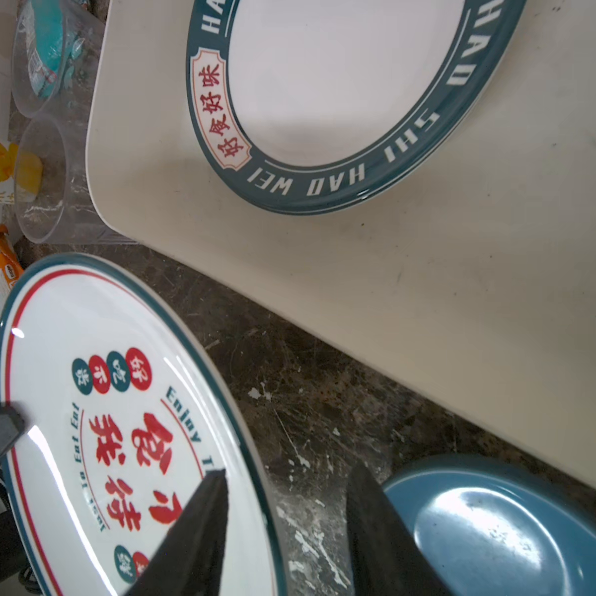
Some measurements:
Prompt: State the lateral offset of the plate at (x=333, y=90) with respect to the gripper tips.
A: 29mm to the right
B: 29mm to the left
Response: A

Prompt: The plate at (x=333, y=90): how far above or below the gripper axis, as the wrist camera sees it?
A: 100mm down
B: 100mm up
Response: B

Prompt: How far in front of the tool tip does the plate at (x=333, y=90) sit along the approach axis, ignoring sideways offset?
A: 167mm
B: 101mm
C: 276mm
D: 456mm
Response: A

